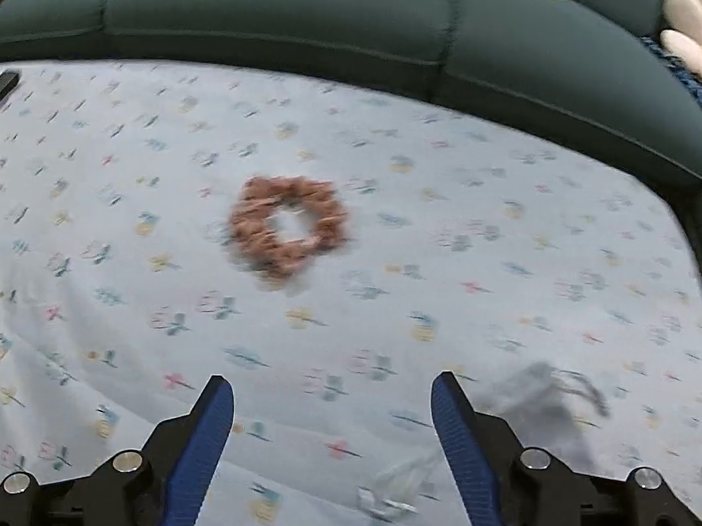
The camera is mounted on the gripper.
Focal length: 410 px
The width across the brown scrunchie at 256,239 works out to 73 millimeters.
